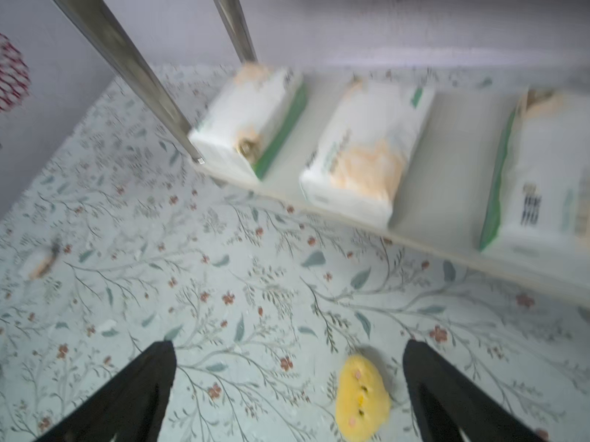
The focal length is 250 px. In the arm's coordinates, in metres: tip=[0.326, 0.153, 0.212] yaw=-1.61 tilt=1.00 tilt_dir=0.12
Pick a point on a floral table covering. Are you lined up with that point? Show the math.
Floral table covering: at (270, 290)
Where the gripper would land if it went straight down: (336, 364)
Gap right in the image ≈ -0.076 m
Gap up in the image ≈ 0.078 m
Image right, in the arm's axes = (cos(yaw), sin(yaw)) = (cos(-1.61), sin(-1.61)) = (-0.039, -0.999)
Image up, in the arm's axes = (-sin(yaw), cos(yaw)) = (0.999, -0.039)
Move = gap right · image right + gap up · image up = -0.076 · (-0.039, -0.999) + 0.078 · (0.999, -0.039) = (0.081, 0.073) m
Target = tip + move = (0.326, 0.153) + (0.081, 0.073) = (0.407, 0.226) m
Length of the move = √(0.081² + 0.073²) = 0.109 m
Lined up (within 0.02 m)? 0.109 ≥ 0.02, so no
